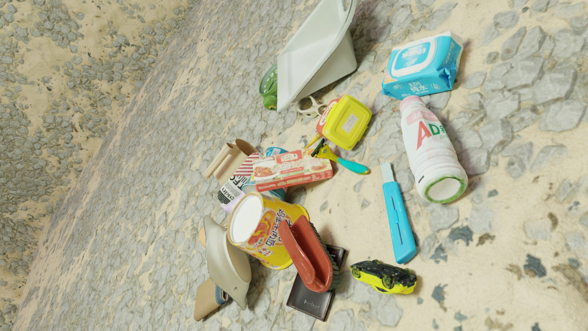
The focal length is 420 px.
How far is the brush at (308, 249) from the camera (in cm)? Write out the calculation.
Edge pixels: (283, 220), (323, 292)
True span parallel to the image plane ≈ 13.6 cm
Span in the image = √((323 - 283)² + (292 - 220)²) = 82 px
Depth = focal length × true span / span in the image = 420 × 13.6 / 82 = 69.7 cm
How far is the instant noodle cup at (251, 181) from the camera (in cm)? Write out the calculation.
Edge pixels: (276, 147), (276, 198)
True span parallel to the image plane ≈ 11.2 cm
Span in the image = 198 - 147 = 51 px
Depth = focal length × true span / span in the image = 420 × 11.2 / 51 = 92.2 cm
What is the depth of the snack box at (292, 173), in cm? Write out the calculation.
Edge pixels: (253, 176), (330, 160)
True span parallel to the image plane ≈ 15.6 cm
Span in the image = √((330 - 253)² + (176 - 160)²) = 79 px
Depth = focal length × true span / span in the image = 420 × 15.6 / 79 = 82.9 cm
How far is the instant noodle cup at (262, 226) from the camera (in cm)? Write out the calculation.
Edge pixels: (227, 236), (292, 262)
True span parallel to the image plane ≈ 13.6 cm
Span in the image = √((292 - 227)² + (262 - 236)²) = 70 px
Depth = focal length × true span / span in the image = 420 × 13.6 / 70 = 81.6 cm
